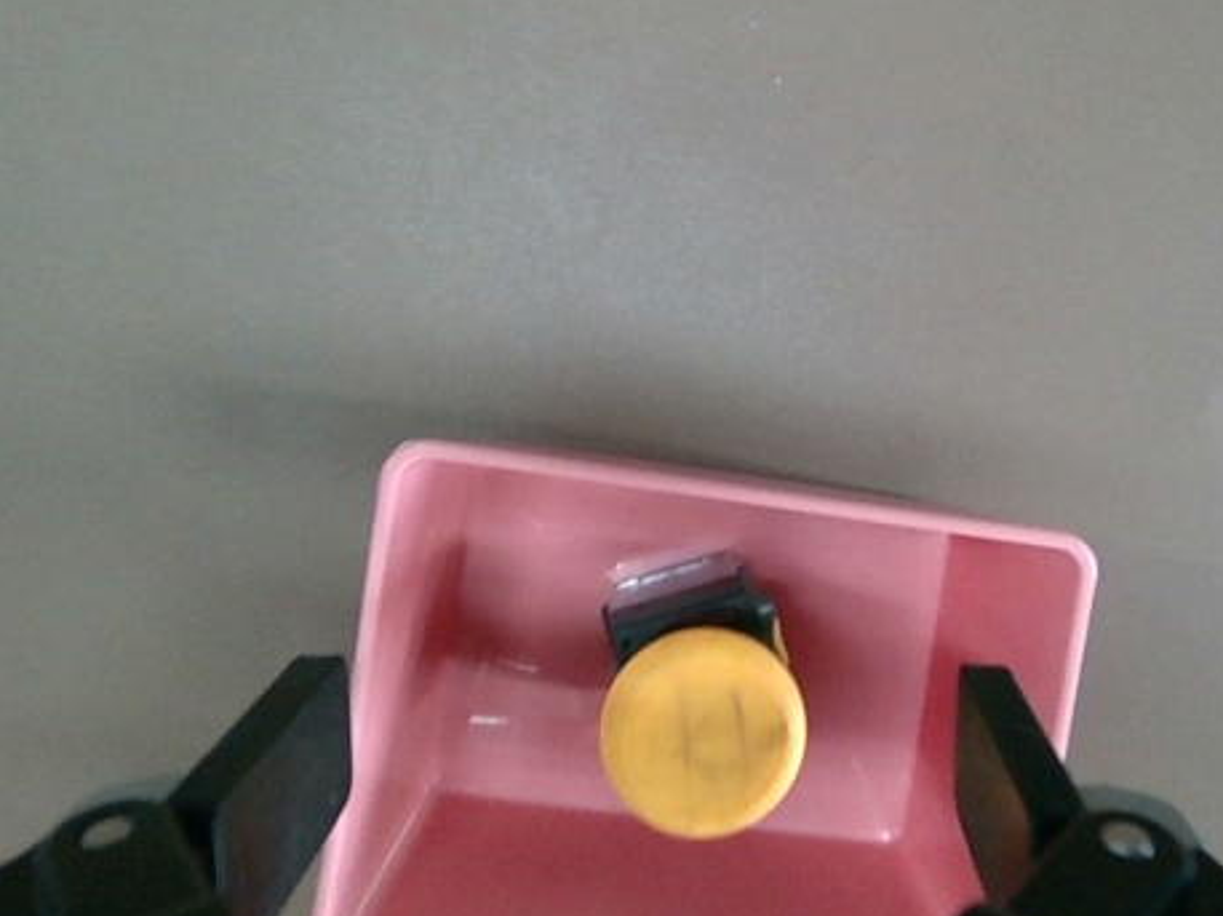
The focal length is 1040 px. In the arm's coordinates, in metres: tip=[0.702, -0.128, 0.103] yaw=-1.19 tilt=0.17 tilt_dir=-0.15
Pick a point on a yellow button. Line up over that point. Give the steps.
Yellow button: pixel (703, 725)
Going straight down, the gripper lands at: (656, 630)
Error right in the picture ≈ 0.009 m
Error up in the picture ≈ -0.016 m
Picture right, in the arm's axes = (cos(yaw), sin(yaw)) = (cos(-1.19), sin(-1.19)) = (0.372, -0.928)
Picture up, in the arm's axes = (-sin(yaw), cos(yaw)) = (0.928, 0.372)
Move = error right × picture right + error up × picture up = 0.009 × (0.372, -0.928) + (-0.016) × (0.928, 0.372) = (-0.012, -0.014) m
New position = tip + move = (0.702, -0.128) + (-0.012, -0.014) = (0.690, -0.142) m
Distance to move = √((-0.012)² + (-0.014)²) = 0.018 m
Lined up before moving (within 0.02 m)? 0.018 < 0.02, so yes
